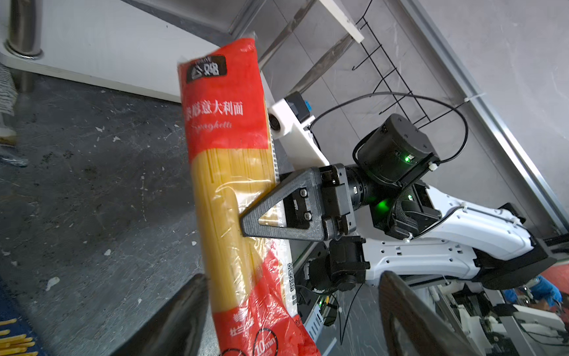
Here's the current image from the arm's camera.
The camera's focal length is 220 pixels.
Input: Estimate how far pixel (192, 333) lies from the red-ended spaghetti bag at (231, 165) in the physical scene. Answer in inches.
Output: approx 4.5 inches
Input: How far from the camera would you say the red-ended spaghetti bag at (231, 165) is, in inches?
Output: The depth is 7.1 inches.
Input: How far does the camera sit from pixel (149, 202), in inches?
Output: Approximately 14.3 inches.
Input: dist pixel (399, 110) to pixel (305, 85), in inches?
Output: Somewhere around 11.5 inches.
Input: Between pixel (247, 262) and pixel (149, 202), what's the distance, in inches?
Output: Somewhere around 10.4 inches.
